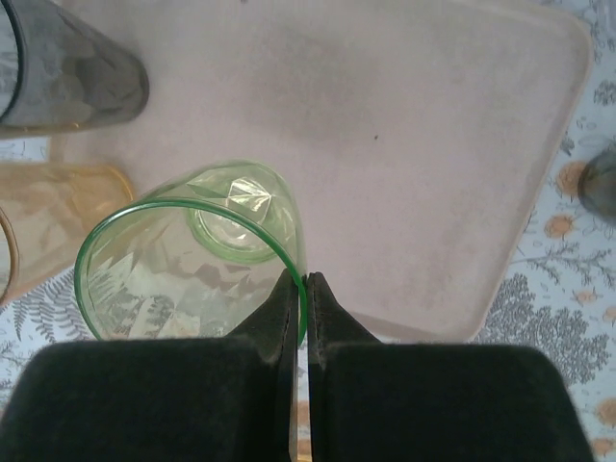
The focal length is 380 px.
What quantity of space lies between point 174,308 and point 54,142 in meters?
0.24

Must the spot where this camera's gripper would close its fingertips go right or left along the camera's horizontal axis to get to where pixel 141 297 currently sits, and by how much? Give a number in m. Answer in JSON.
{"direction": "left", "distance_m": 0.068}

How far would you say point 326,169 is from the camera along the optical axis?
0.30 metres

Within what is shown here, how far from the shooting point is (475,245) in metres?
0.31

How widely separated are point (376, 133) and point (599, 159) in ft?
0.54

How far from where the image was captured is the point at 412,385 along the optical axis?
33 mm

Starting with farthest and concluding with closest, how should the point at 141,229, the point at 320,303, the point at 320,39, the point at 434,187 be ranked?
the point at 434,187 > the point at 320,39 > the point at 141,229 > the point at 320,303

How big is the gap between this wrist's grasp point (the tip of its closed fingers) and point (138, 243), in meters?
0.07

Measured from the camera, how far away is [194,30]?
0.924 feet

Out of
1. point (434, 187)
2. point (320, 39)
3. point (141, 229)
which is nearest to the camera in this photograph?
point (141, 229)

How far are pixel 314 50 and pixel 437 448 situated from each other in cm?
29.2

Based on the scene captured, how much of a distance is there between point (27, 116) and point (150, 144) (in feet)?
0.42

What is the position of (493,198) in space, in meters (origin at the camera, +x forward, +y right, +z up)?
(0.298, 0.145, 0.024)

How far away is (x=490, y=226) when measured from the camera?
0.994 ft

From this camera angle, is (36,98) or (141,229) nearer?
(141,229)

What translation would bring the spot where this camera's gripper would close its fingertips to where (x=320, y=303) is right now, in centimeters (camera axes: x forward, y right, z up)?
(-4.4, 0.5, -0.1)

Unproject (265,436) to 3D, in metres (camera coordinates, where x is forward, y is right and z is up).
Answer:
(0.056, -0.007, -0.031)

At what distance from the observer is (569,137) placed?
0.29 metres

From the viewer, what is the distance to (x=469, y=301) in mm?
319

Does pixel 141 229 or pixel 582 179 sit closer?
pixel 141 229

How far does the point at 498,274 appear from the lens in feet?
1.02

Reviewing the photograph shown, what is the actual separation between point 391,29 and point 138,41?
0.625 ft

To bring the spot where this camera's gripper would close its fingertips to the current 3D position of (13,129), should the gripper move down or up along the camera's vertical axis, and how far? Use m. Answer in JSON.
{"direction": "up", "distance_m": 0.066}

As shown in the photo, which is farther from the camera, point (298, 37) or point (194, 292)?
point (298, 37)

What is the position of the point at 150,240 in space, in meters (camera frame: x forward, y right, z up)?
(0.159, -0.067, -0.004)

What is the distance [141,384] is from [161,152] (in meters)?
0.30

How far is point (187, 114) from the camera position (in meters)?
0.30
